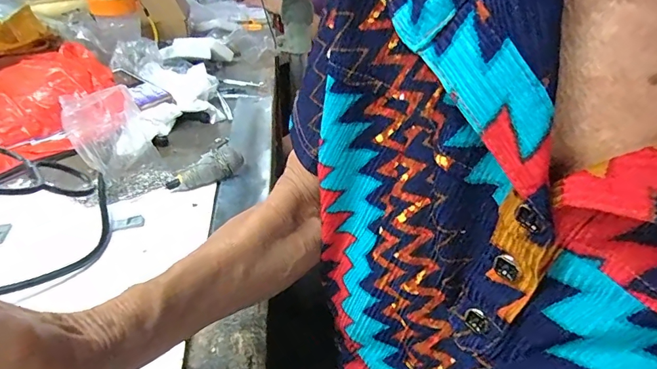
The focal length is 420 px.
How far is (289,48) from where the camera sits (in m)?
0.819

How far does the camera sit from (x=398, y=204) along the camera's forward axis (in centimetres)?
21.7

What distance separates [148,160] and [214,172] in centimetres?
10.1

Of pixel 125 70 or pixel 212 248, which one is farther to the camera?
pixel 125 70

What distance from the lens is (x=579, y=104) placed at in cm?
14.8

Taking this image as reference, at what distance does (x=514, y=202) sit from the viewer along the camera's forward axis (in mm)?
167

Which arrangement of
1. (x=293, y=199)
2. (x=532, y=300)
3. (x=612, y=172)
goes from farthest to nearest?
(x=293, y=199) → (x=532, y=300) → (x=612, y=172)

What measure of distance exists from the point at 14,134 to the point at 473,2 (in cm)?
59.0

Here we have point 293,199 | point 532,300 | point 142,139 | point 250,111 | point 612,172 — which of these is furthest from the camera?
point 250,111

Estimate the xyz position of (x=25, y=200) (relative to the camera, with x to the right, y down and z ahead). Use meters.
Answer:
(-0.327, 0.018, 0.444)

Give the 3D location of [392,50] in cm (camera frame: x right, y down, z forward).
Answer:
(3.1, -6.5, 20.8)

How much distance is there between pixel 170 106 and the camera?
0.583 m

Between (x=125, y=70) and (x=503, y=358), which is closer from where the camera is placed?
(x=503, y=358)

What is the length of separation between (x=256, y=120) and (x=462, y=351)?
447 mm

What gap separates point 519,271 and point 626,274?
41 mm

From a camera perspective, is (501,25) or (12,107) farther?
(12,107)

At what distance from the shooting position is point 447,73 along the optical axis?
0.153 meters

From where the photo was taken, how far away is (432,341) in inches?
8.75

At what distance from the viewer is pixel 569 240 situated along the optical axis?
0.157m

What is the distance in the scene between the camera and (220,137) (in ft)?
1.784

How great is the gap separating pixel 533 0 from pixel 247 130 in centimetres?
46.1

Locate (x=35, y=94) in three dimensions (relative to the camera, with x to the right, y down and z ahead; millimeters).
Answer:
(-390, -120, 550)

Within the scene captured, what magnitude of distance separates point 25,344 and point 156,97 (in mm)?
547
